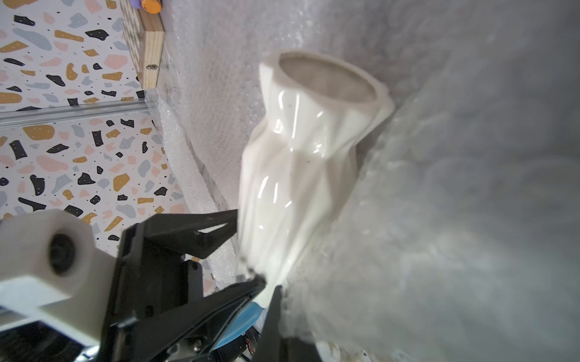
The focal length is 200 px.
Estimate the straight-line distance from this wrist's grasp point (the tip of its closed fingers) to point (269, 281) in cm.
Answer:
3.2

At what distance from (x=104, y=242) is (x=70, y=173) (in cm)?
23.7

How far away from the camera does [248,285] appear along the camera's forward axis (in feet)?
0.416

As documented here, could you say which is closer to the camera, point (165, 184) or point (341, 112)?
point (341, 112)

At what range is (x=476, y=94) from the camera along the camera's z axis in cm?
7.1

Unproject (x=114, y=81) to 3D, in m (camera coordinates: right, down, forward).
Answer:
(-0.555, -0.297, 0.652)

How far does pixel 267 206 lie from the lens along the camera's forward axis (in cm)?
9.8

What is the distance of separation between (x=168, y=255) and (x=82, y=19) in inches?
24.53

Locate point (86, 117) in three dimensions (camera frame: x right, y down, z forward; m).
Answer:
(-0.691, -0.203, 0.700)

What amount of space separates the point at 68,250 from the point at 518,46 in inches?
7.70

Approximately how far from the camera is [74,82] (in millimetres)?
599

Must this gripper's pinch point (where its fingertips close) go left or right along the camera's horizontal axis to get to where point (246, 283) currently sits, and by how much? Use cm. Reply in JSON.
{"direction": "left", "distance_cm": 2.5}

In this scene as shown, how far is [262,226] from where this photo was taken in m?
0.106

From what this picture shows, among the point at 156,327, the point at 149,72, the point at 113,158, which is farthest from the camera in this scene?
the point at 113,158

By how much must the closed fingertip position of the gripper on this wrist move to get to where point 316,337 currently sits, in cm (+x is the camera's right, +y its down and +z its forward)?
(1.5, 2.5, 1.0)

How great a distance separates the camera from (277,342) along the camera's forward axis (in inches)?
2.49

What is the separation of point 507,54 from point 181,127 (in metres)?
0.470

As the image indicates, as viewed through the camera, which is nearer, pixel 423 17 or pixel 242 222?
pixel 423 17

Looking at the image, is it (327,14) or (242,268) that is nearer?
(327,14)

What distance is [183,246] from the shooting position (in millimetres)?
177

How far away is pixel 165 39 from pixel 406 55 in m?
0.400

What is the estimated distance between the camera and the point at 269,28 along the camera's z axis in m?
0.141

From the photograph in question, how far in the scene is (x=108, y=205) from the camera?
691 millimetres

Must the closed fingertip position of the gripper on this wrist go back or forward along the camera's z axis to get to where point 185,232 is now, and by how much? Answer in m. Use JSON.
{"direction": "forward", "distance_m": 0.069}

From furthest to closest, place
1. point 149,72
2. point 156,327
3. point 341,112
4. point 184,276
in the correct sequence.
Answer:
point 149,72, point 184,276, point 156,327, point 341,112

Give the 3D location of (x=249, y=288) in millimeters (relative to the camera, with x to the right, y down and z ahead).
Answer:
(-23, 63, 126)

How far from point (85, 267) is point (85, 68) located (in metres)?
0.743
